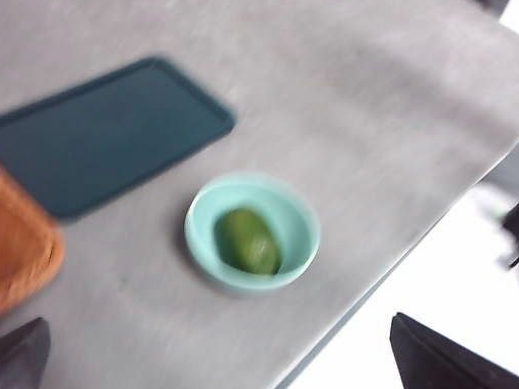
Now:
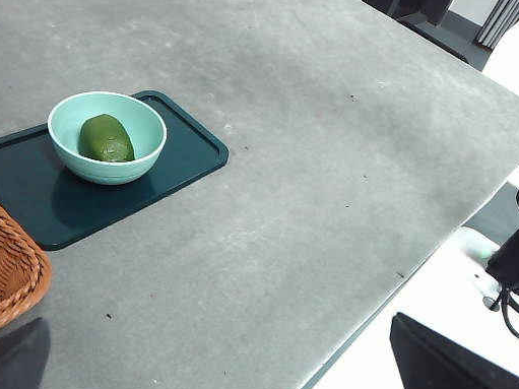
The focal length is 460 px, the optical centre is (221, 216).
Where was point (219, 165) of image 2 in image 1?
[224, 132]
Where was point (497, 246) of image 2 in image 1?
[512, 204]
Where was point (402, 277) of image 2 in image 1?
[411, 241]
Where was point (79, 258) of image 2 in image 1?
[91, 231]
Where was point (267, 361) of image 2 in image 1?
[277, 326]
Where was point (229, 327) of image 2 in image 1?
[239, 295]
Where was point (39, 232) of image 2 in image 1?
[50, 206]
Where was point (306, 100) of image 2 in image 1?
[314, 58]
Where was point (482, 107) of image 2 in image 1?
[499, 58]
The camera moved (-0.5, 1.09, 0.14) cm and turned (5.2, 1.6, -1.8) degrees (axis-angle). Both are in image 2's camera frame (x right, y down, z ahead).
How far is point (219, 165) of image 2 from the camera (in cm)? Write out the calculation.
In image 1: (224, 132)
Lens distortion: small
Corrected for the turn = (224, 132) rotated by (-5.2, -1.6, 1.8) degrees = (213, 174)
Disparity in y = 174 - 165 = 9 px, too small to triangulate
Depth by eye ≈ 57.2 cm
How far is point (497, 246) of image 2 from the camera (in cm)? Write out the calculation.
In image 1: (512, 204)
Lens distortion: small
Corrected for the turn = (512, 204) rotated by (-5.2, -1.6, 1.8) degrees = (495, 254)
Disparity in y = 254 - 246 = 8 px, too small to triangulate
Depth by eye ≈ 62.5 cm
